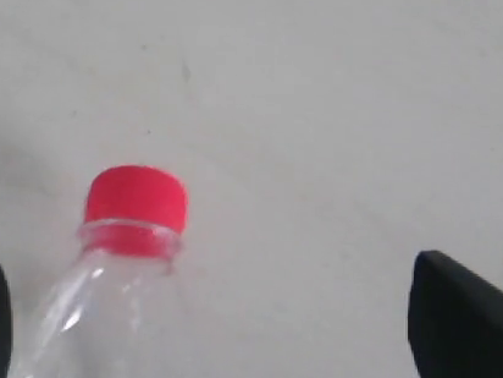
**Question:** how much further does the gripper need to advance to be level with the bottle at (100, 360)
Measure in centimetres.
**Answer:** 6.1 centimetres

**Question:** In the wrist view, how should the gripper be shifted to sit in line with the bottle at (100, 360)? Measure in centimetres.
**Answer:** left 3.6 centimetres, down 6.8 centimetres

